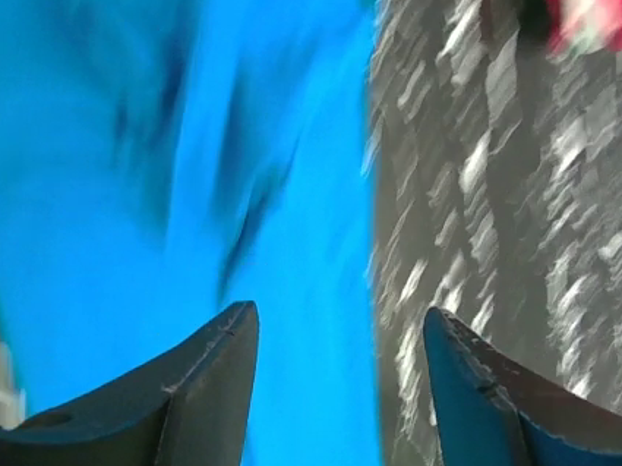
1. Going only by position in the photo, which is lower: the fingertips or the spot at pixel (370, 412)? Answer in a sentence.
In the photo, the spot at pixel (370, 412) appears lower than the fingertips.
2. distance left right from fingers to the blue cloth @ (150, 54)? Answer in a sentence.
Lining my fingers up with the blue cloth takes a sideways move of 8.6 cm to the left.
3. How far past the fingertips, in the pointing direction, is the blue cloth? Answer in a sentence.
Ignoring sideways offset, the blue cloth is ahead of the fingertips along the tool axis by 14.2 cm.
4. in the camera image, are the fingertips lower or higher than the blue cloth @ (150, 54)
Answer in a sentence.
In the camera image, the fingertips appear lower than the blue cloth @ (150, 54).
